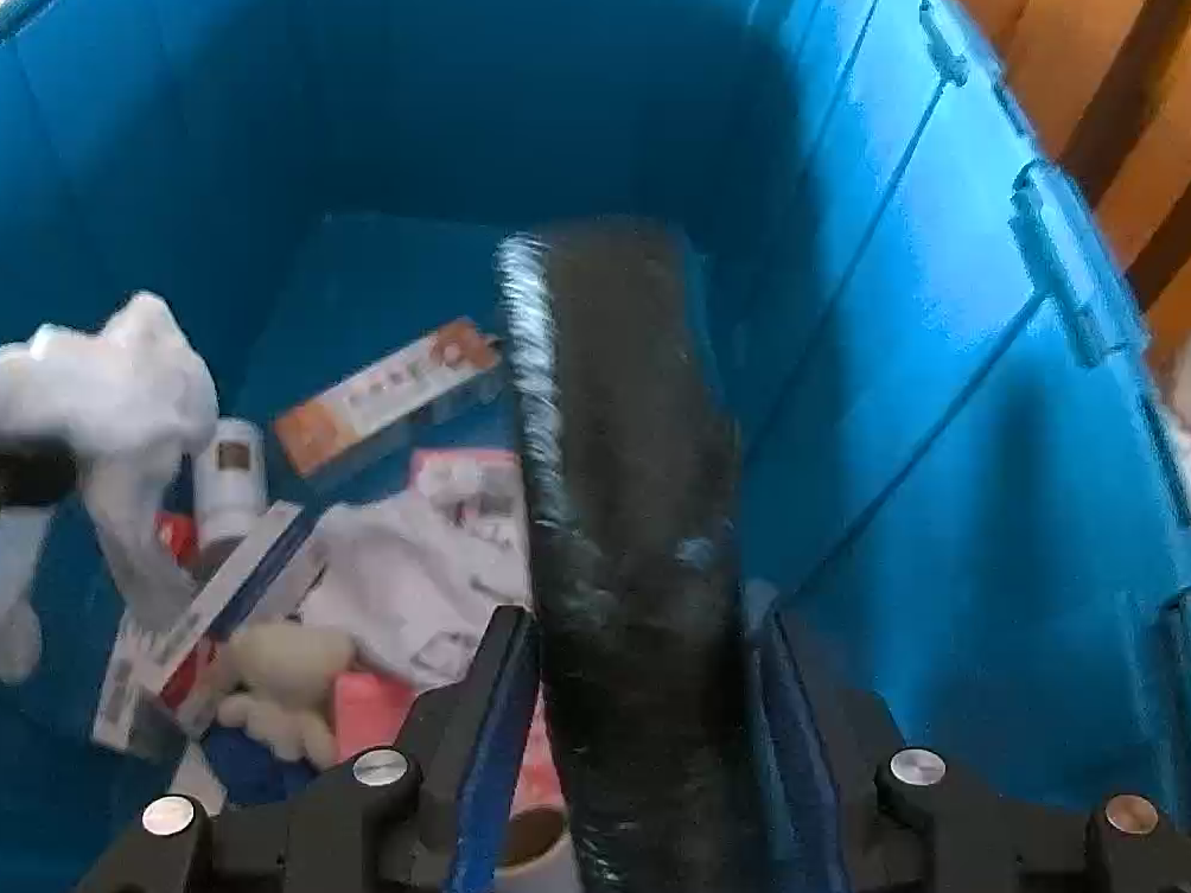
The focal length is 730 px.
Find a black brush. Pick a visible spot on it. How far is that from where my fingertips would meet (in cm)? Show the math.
Where the fingertips would meet: at (666, 631), depth ≈ 12.9 cm
Black brush: at (631, 529), depth ≈ 10.9 cm
Forward = object depth - fingertip depth = 10.9 - 12.9 = -2.0 cm
Right of the fingertips ≈ -0.5 cm
Down from the fingertips ≈ -2.2 cm
Straight-line distance = √(forward² + right² + down²) = √((-2.0)² + (-0.5)² + (-2.2)²) = 3.0 cm
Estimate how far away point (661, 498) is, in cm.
11.0
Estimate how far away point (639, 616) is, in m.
0.11
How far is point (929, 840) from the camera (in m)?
0.06
